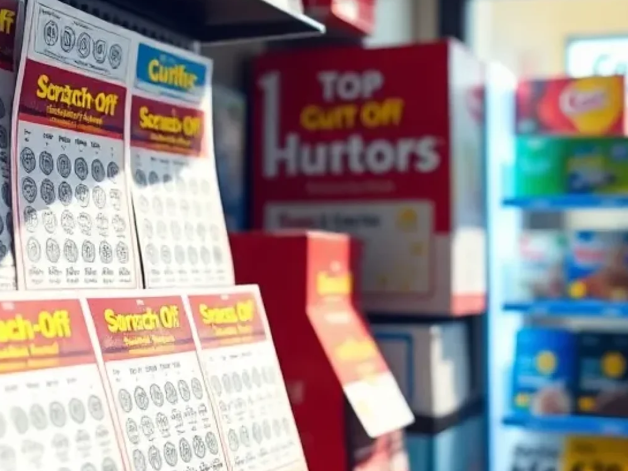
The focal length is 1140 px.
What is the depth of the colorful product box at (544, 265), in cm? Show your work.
Endpoints: (541, 229), (541, 299)
True span ≈ 19.6 cm
Apparent span = 299 - 229 = 70 px
Distance = focal length × true span / apparent span = 1140 × 19.6 / 70 = 319.2 cm
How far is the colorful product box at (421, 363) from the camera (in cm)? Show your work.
Endpoints: (374, 338), (470, 338)
True span ≈ 21.8 cm
Apparent span = 470 - 374 = 96 px
Distance = focal length × true span / apparent span = 1140 × 21.8 / 96 = 258.9 cm
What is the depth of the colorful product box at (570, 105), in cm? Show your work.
Endpoints: (515, 105), (625, 105)
True span ≈ 30.4 cm
Apparent span = 625 - 515 = 110 px
Distance = focal length × true span / apparent span = 1140 × 30.4 / 110 = 315.1 cm
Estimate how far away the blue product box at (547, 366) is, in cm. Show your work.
Endpoints: (543, 327), (543, 414)
True span ≈ 24.1 cm
Apparent span = 414 - 327 = 87 px
Distance = focal length × true span / apparent span = 1140 × 24.1 / 87 = 315.8 cm
